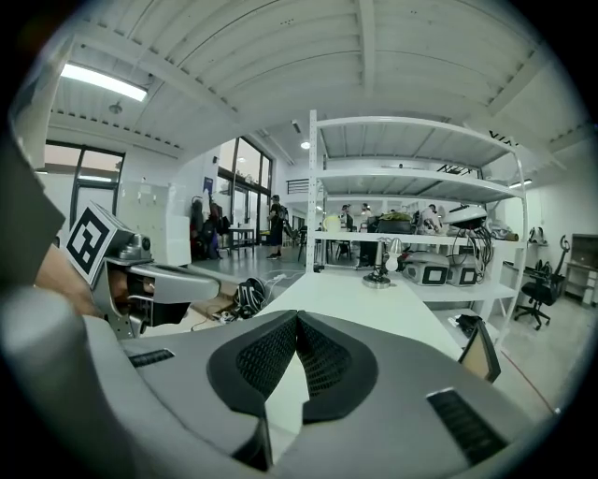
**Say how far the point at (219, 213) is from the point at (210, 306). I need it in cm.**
Straight line: 261.6 cm.

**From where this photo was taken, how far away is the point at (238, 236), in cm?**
397.1 cm from the camera.

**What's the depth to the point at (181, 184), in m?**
Around 2.625 m.

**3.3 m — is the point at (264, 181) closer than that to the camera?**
no

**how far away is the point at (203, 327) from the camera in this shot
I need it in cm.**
About 119.4 cm from the camera.

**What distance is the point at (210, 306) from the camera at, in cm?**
Roughly 145.8 cm from the viewpoint.

